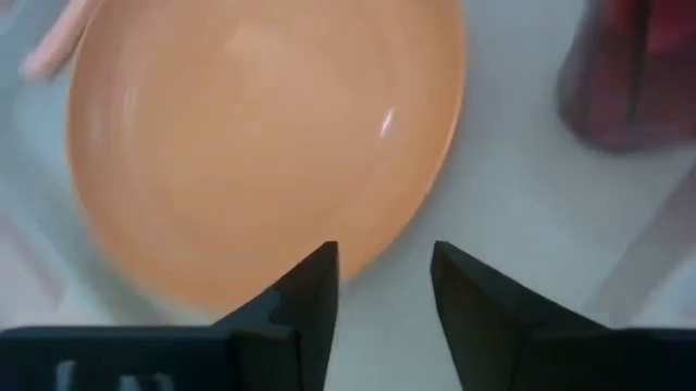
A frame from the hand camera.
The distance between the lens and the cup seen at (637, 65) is 0.121m.
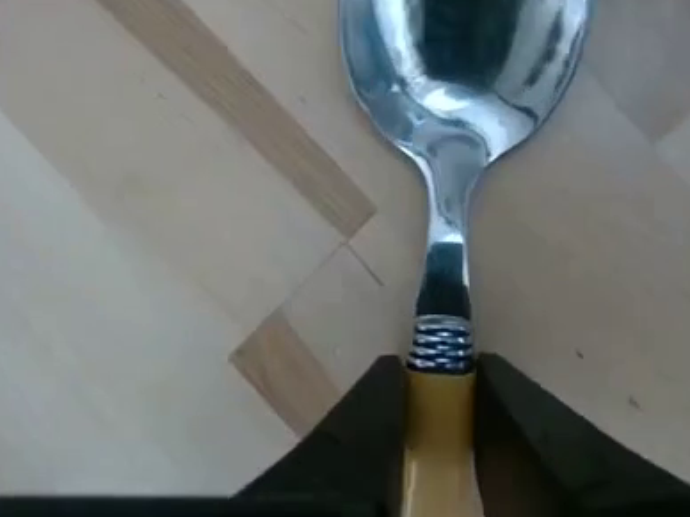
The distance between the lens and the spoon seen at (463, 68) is 0.102m.
